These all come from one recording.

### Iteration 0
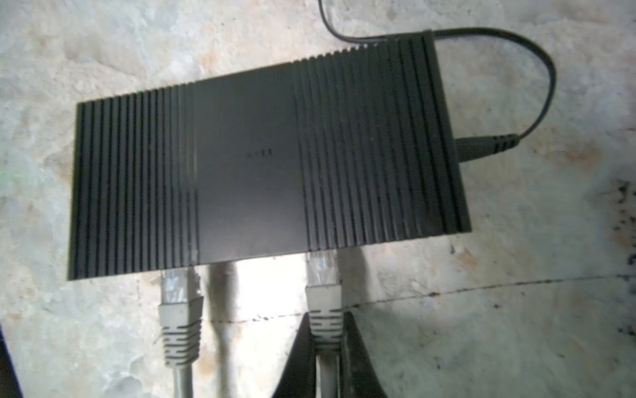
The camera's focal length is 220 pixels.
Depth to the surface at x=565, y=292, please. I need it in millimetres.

90 mm


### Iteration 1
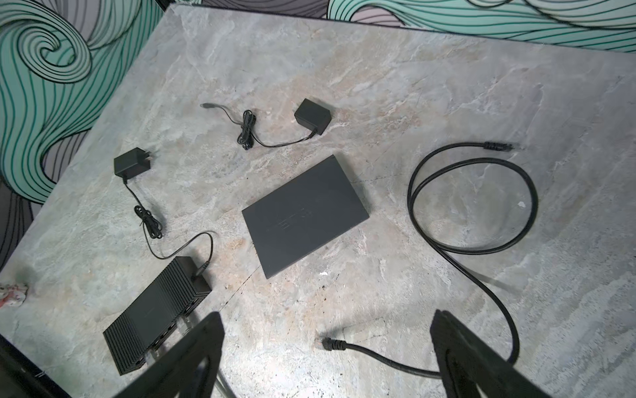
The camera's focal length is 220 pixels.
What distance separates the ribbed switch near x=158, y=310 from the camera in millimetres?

312 mm


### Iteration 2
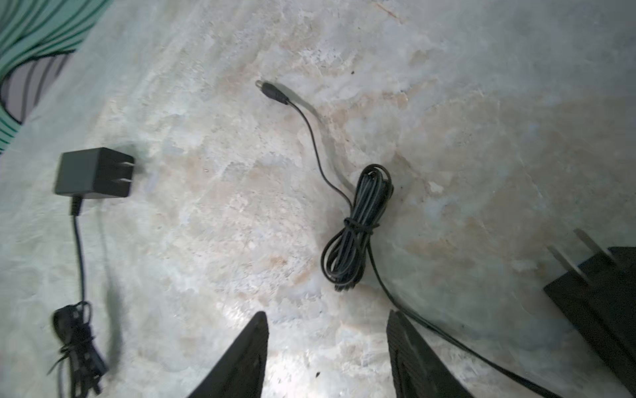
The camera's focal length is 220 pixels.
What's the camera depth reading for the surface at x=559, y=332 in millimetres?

103 mm

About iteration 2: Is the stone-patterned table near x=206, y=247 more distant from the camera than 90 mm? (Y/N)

Y

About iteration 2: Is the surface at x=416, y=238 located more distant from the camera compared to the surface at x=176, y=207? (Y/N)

N


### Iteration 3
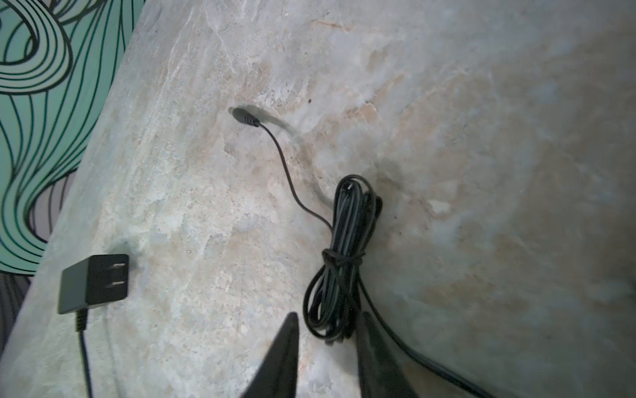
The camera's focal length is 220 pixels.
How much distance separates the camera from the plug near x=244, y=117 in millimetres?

159 mm

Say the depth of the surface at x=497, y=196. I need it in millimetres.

88 mm

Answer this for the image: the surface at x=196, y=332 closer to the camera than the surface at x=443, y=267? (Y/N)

N

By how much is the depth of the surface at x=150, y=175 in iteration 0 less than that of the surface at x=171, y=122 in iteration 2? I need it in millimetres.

106 mm

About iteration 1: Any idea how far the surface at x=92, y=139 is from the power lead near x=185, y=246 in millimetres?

346 mm


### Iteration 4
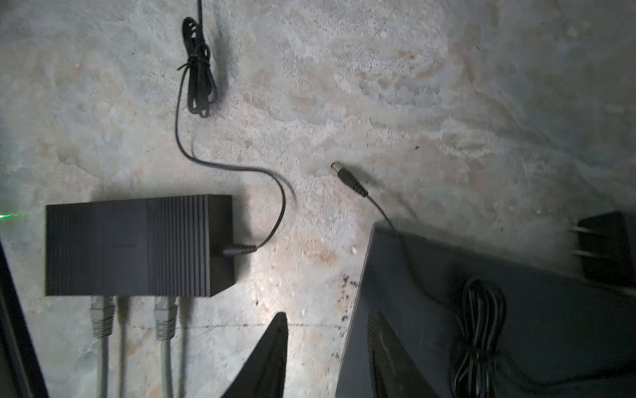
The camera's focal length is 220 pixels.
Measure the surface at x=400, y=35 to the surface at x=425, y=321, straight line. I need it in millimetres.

182 mm

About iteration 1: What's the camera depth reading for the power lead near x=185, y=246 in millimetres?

363 mm


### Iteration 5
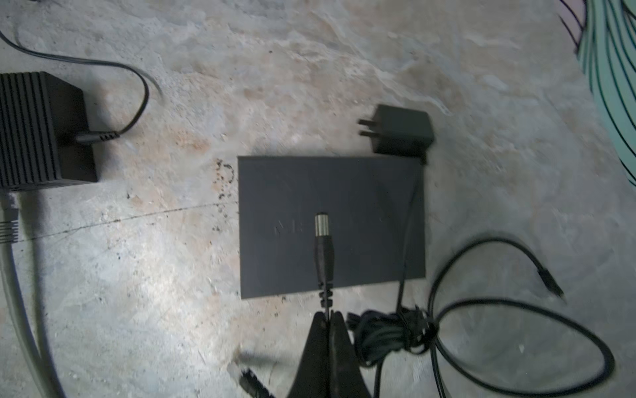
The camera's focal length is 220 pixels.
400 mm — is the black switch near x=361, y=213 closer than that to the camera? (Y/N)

Y

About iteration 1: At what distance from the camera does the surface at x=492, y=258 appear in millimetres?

280 mm

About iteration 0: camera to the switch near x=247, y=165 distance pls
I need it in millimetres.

87 mm

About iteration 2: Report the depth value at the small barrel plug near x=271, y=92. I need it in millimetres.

168 mm

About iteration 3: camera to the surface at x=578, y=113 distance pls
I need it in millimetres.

81 mm

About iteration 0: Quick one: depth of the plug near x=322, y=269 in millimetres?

82 mm

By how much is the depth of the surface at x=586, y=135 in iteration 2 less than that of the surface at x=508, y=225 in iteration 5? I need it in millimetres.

140 mm

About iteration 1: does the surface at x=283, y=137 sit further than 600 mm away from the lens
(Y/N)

N

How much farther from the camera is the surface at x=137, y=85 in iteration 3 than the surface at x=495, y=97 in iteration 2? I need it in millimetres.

120 mm

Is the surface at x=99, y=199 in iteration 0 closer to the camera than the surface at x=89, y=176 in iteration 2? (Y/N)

Y

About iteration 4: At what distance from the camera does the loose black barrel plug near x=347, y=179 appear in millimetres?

163 mm

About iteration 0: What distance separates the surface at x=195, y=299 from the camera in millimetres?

89 mm

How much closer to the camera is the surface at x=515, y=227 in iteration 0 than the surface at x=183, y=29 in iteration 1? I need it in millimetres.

428 mm

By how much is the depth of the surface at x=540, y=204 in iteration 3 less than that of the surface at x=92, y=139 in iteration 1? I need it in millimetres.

392 mm

